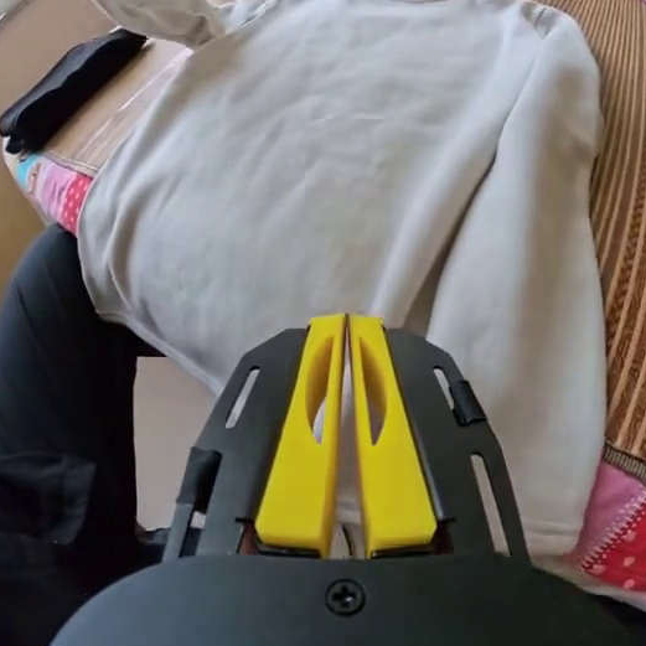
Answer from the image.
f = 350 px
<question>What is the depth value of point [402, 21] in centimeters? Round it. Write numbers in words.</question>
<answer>thirty-one centimetres</answer>
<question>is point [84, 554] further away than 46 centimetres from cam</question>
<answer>no</answer>
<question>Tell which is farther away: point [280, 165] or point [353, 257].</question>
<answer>point [280, 165]</answer>
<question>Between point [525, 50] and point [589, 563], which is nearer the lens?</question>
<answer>point [589, 563]</answer>
